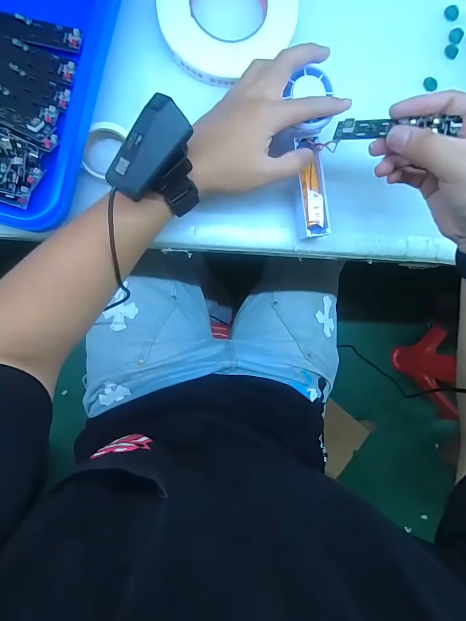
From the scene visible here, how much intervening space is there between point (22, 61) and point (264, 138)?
237 mm

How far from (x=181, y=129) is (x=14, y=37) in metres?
0.21

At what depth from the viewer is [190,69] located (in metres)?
0.33

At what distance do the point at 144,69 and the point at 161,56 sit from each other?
2.2 centimetres

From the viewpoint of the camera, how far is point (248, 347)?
51.5cm

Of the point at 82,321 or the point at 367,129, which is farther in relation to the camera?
the point at 82,321

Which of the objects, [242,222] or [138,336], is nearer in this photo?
[242,222]

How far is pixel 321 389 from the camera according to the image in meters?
0.54

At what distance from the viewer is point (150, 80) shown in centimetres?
32.3

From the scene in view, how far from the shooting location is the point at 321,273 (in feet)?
2.26

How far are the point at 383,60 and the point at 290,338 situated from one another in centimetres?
38.9

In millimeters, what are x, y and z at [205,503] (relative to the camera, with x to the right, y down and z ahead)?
(-21, 144, 236)

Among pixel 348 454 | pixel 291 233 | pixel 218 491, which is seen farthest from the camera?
pixel 348 454

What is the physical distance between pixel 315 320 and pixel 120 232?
0.39 m

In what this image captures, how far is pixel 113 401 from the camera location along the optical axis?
479mm

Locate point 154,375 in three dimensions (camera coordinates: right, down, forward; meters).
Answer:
(-0.117, 0.097, 0.470)

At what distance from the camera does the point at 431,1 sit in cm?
35.8

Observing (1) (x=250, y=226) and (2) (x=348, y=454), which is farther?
(2) (x=348, y=454)

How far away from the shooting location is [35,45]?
0.959 feet

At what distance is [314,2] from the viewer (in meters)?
0.36

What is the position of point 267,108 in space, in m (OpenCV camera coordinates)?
(0.028, -0.165, 0.258)

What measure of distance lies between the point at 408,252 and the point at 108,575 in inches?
15.16

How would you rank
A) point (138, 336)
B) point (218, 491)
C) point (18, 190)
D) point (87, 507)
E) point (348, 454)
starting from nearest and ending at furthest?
point (87, 507) < point (218, 491) < point (18, 190) < point (138, 336) < point (348, 454)
